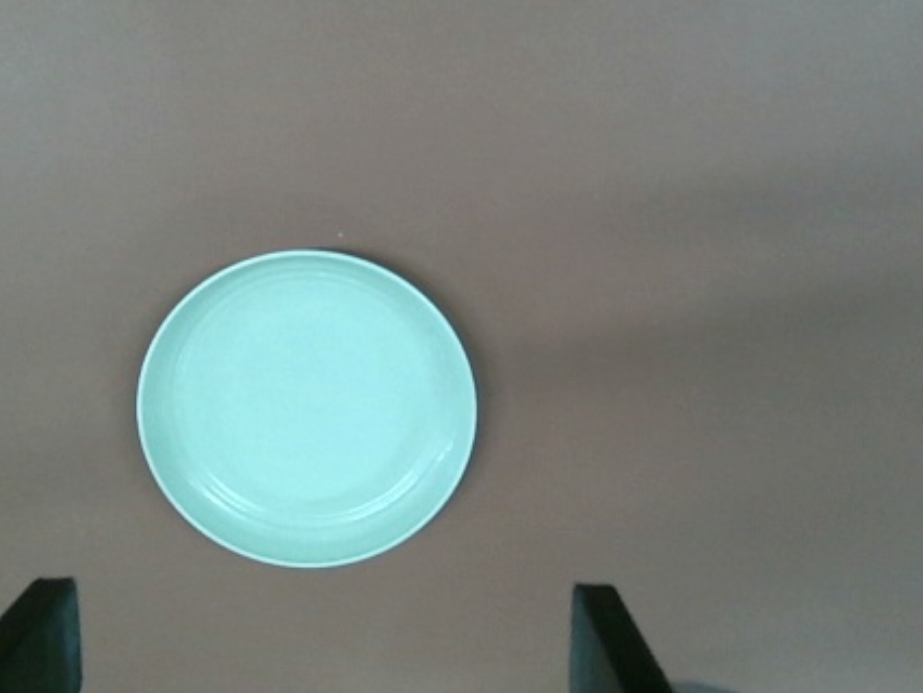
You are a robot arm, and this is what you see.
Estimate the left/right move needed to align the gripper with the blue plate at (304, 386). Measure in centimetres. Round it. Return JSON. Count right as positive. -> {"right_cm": -4}
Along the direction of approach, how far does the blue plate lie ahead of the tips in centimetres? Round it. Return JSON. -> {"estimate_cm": 34}
